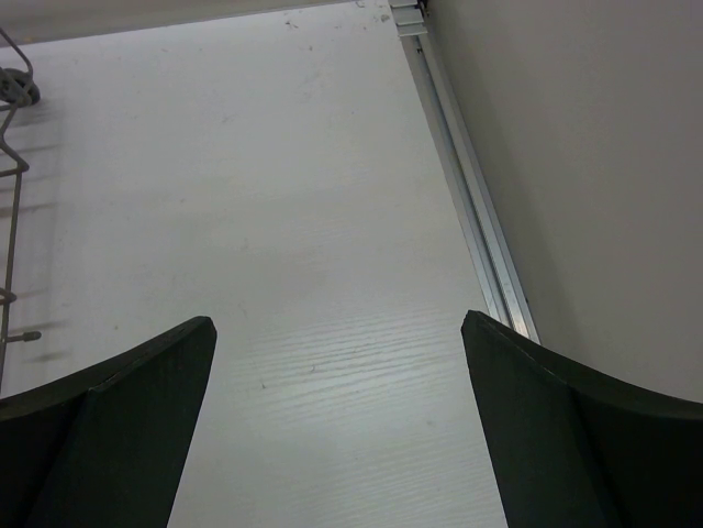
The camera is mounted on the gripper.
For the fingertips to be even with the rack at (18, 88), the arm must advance 0.29 metres.
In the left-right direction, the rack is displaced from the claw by 0.29 metres to the left.
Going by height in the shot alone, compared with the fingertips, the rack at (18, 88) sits higher.
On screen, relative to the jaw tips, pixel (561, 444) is lower.
